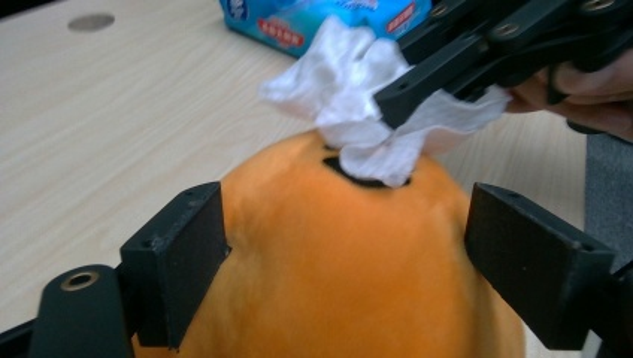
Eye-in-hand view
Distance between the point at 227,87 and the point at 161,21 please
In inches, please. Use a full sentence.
The 3D distance between the point at 227,87 and the point at 161,21 comes to 6.6 in.
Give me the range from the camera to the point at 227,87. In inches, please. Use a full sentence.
The range from the camera to the point at 227,87 is 11.7 in.
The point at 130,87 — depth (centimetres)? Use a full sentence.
In this image, the depth of the point at 130,87 is roughly 29.4 cm.
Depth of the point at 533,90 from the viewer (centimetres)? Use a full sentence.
Looking through the camera, the point at 533,90 is about 16.2 cm away.
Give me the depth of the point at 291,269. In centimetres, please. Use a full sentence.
In camera coordinates, the point at 291,269 has a depth of 9.0 cm.
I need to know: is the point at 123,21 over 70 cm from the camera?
no
